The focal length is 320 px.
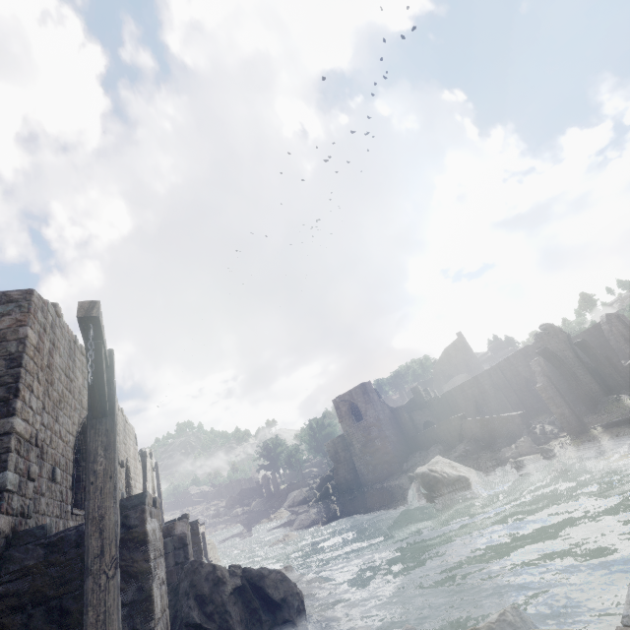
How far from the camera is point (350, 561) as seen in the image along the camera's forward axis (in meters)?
18.8

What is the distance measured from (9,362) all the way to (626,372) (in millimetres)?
40386

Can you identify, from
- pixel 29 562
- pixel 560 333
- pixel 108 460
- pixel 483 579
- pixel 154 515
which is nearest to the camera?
pixel 108 460

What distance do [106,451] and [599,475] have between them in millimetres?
23182

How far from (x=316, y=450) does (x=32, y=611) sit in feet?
232

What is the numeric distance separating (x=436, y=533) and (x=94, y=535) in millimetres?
22023

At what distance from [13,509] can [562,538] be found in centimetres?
1810

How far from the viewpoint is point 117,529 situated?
329cm

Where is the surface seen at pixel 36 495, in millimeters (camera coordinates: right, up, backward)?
(-6773, -4399, -7672)

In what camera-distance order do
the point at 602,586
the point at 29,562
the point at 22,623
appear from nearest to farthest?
the point at 22,623 → the point at 29,562 → the point at 602,586

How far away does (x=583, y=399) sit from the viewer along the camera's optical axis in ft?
81.9

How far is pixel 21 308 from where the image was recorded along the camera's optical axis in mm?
7605

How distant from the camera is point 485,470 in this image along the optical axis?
2528cm

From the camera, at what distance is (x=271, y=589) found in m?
9.52

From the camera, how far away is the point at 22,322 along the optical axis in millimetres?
7445

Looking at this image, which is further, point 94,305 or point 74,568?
point 74,568

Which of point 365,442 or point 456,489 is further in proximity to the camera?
point 365,442

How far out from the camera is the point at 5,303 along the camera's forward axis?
7.57 metres

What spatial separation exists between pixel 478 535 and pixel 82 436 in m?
19.6

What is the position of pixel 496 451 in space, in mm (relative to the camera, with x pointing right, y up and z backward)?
(15738, -11814, -27297)

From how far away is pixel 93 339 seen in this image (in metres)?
3.50

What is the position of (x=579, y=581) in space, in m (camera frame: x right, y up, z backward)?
(7.79, -7.85, -9.29)

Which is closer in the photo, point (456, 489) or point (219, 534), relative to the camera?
point (456, 489)
